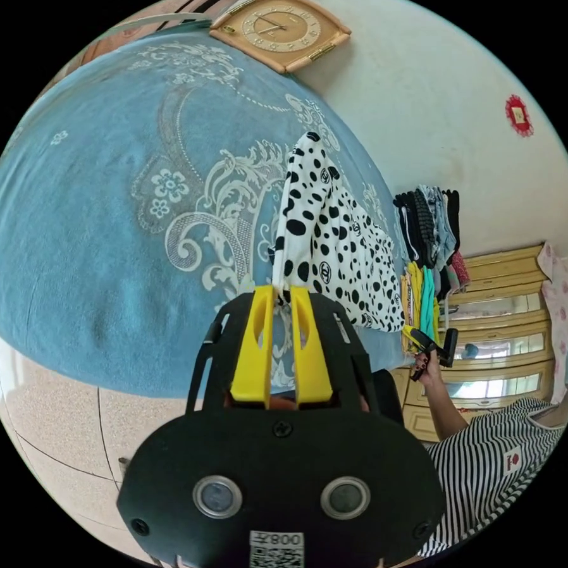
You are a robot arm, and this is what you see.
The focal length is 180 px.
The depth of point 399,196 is one hundred twelve centimetres.
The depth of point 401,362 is seventy-seven centimetres.
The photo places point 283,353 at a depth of twenty-six centimetres.
